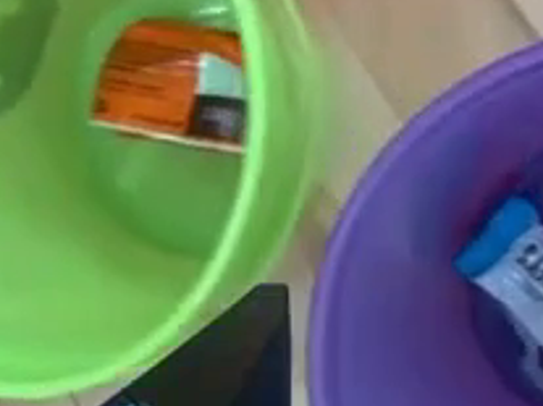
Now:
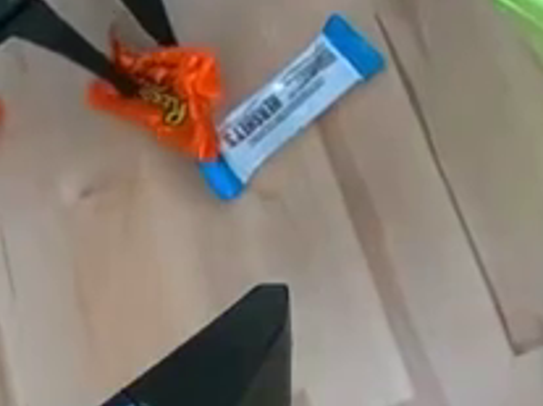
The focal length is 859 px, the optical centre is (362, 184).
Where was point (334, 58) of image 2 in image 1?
out of view
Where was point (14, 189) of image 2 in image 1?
out of view
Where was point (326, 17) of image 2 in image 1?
out of view
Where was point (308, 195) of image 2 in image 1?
out of view
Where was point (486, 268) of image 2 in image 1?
out of view
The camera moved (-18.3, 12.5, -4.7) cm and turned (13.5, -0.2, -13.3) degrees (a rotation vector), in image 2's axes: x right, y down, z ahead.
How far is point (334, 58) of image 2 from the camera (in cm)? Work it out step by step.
Same point in image 1: out of view, so can't triangulate
Depth by eye: about 38.7 cm
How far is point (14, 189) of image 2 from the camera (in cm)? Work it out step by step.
Same point in image 1: out of view, so can't triangulate
Depth by eye: about 42.2 cm
